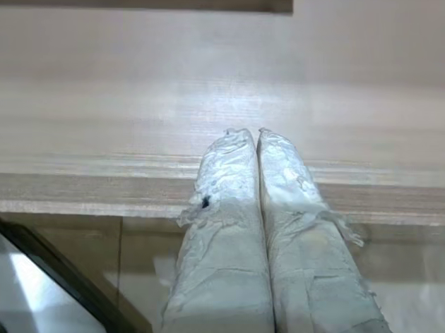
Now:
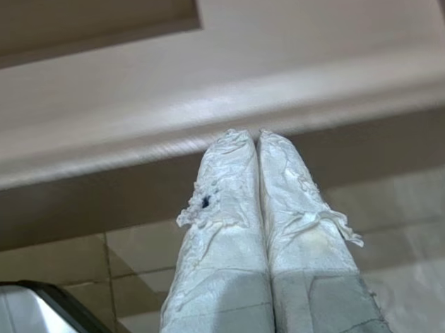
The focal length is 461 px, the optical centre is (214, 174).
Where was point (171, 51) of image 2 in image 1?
[251, 33]
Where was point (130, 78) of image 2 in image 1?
[200, 54]
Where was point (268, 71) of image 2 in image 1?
[353, 83]
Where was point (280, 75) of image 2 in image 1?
[365, 91]
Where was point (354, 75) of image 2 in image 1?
[444, 109]
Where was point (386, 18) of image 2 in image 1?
out of view
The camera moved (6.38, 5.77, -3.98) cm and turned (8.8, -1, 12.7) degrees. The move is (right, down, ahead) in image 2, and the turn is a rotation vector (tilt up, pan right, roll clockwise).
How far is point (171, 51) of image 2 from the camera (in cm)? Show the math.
Same point in image 1: (251, 33)
Lens distortion: small
With the camera's turn undone = (251, 33) rotated by (-8.8, 1, -12.7) degrees = (234, 102)
Shift in x = 234 − 171 = 63 px
Pixels from centre = 234 − 214 = 20 px
Depth = (focal length × move right − pixels from centre × move ahead) / shift = (461 × 6.38 − 20 × (-3.98)) / 63 = (2941.18 − (-79.6)) / 63 = 3020.78 / 63 = 47.9 cm
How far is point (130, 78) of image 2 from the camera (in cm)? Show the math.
Same point in image 1: (200, 54)
Lens distortion: small
With the camera's turn undone = (200, 54) rotated by (-8.8, 1, -12.7) degrees = (191, 132)
Shift in x = 191 − 130 = 61 px
Pixels from centre = 191 − 214 = -23 px
Depth = (focal length × move right − pixels from centre × move ahead) / shift = (461 × 6.38 − (-23) × (-3.98)) / 61 = (2941.18 − 91.54) / 61 = 2849.64 / 61 = 46.7 cm
